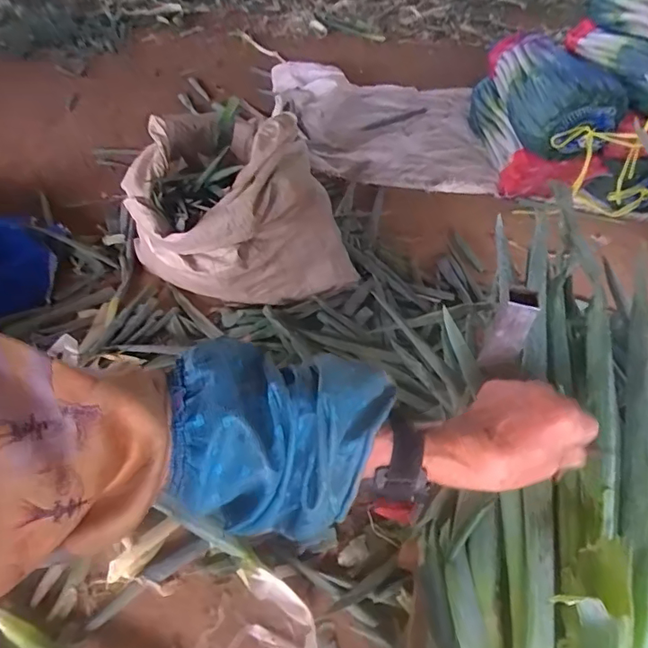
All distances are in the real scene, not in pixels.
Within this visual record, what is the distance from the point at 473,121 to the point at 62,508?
2262mm

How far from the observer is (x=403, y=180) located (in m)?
1.837

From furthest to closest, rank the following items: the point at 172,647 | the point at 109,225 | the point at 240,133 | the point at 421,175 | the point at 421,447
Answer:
the point at 421,175 > the point at 109,225 > the point at 240,133 > the point at 172,647 > the point at 421,447

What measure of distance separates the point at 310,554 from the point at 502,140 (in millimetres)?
1658

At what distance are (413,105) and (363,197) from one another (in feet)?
2.312

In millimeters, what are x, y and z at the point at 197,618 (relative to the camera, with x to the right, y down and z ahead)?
(-189, 441, 758)

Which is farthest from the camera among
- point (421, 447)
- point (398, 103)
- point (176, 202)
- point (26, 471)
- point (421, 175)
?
point (398, 103)

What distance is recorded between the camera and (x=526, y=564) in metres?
0.363

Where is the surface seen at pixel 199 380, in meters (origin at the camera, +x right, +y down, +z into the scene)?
(-0.078, 0.036, 0.320)

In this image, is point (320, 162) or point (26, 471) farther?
point (320, 162)

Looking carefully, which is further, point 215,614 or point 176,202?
point 176,202

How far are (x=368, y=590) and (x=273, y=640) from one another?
156mm

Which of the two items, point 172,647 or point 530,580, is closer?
point 530,580

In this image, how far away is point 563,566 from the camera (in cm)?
36.6

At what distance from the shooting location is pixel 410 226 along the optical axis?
5.661ft

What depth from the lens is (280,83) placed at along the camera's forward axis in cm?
252.1

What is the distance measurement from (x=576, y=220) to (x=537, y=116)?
0.358 metres

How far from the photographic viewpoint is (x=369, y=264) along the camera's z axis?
4.542ft

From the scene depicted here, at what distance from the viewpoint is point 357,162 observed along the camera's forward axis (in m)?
1.899

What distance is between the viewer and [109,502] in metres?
0.295

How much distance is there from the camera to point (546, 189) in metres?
1.680

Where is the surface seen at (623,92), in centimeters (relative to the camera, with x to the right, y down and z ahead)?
(92.7, -71.5, 157.0)

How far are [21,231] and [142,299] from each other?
480mm
